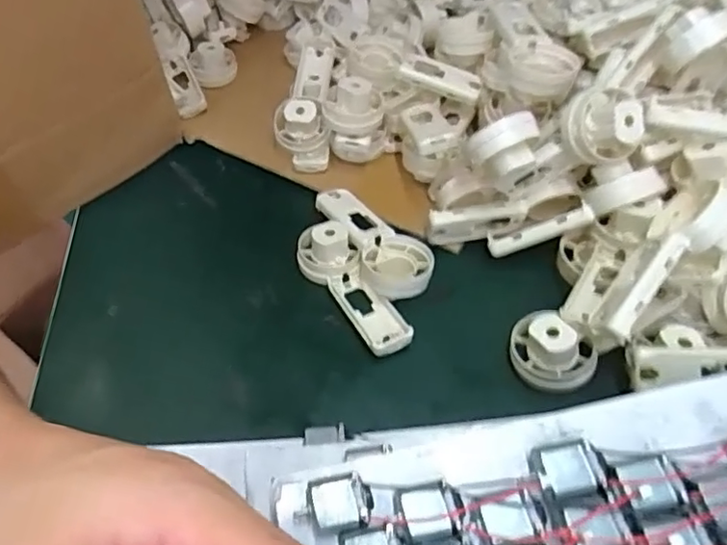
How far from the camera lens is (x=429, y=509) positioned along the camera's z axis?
22.8cm

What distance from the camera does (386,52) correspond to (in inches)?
16.19

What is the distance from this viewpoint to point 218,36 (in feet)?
1.480

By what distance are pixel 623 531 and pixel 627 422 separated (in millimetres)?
47

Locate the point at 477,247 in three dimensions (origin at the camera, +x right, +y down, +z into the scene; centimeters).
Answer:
(6.7, -1.6, 37.8)

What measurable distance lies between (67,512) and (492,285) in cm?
27.3

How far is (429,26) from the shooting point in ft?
1.556

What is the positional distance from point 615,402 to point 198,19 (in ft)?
1.313

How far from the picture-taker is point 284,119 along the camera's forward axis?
1.291ft

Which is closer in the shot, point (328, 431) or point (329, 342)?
point (328, 431)

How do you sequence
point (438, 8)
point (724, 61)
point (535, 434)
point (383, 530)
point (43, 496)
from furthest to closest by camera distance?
point (438, 8), point (724, 61), point (535, 434), point (383, 530), point (43, 496)

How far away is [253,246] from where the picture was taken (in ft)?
1.214

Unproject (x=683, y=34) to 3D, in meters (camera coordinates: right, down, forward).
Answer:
(0.165, -0.128, 0.337)

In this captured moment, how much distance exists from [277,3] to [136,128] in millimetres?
199

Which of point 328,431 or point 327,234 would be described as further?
point 327,234

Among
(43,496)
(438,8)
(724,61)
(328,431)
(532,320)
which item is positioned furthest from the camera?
(438,8)

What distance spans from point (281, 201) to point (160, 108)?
0.109 meters

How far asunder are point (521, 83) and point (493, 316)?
0.142 m

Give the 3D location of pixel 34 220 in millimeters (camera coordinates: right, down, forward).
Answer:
(-222, -34, 358)

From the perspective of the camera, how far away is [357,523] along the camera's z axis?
223 millimetres

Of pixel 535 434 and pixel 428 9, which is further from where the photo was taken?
pixel 428 9

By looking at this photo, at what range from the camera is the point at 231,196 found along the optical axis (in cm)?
39.5

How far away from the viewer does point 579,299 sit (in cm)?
32.6
